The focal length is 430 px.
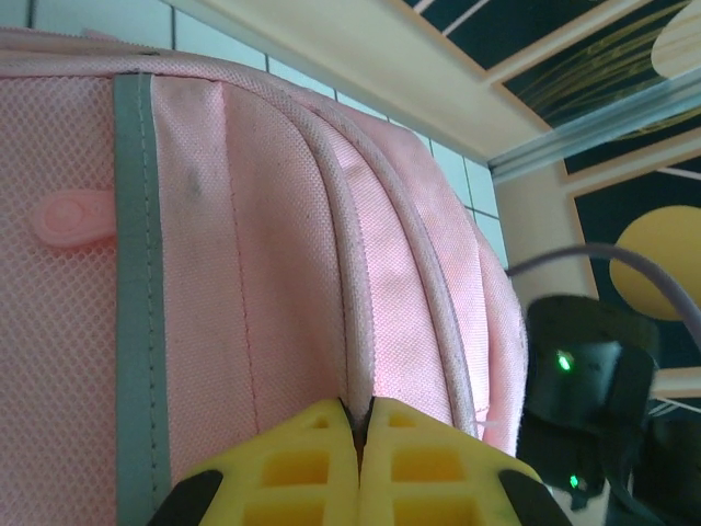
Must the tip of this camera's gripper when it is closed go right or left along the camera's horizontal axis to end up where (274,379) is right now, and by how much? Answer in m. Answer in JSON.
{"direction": "left", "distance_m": 0.022}

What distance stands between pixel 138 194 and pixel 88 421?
0.062 meters

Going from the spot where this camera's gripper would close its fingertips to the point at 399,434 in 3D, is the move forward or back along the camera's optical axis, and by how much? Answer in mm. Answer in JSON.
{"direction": "back", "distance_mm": 19}

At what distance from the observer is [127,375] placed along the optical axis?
0.114 metres

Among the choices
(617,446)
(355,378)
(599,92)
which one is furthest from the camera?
(599,92)

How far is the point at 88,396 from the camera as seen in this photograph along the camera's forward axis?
11.4 cm

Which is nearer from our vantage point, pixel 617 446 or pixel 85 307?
pixel 85 307

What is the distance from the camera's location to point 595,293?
0.735 meters

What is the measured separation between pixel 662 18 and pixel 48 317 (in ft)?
2.306

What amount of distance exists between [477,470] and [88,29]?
39.6cm

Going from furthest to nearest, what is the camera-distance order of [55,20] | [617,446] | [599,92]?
[599,92] → [55,20] → [617,446]

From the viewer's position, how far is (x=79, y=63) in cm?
12.3

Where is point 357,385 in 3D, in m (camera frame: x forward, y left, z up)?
(0.094, -0.002, -0.026)

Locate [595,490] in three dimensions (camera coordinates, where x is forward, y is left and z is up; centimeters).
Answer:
(24.9, -14.3, -13.0)

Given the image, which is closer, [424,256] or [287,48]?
[424,256]

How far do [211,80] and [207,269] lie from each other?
5.8cm

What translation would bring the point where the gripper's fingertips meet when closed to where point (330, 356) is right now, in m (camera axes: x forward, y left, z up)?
(0.014, 0.006, 0.012)

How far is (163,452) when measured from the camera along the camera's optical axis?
0.361 ft

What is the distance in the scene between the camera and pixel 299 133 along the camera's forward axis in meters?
0.122

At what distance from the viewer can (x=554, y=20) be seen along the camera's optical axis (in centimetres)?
51.3

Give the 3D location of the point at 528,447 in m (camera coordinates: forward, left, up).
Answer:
(0.269, -0.113, -0.114)

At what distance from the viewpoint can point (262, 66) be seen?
444mm

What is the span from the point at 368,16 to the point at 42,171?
0.441 m

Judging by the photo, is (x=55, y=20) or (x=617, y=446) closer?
(x=617, y=446)

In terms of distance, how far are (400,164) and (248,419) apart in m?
0.092

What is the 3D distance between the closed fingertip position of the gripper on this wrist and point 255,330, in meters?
0.043

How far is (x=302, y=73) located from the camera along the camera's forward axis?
0.489 meters
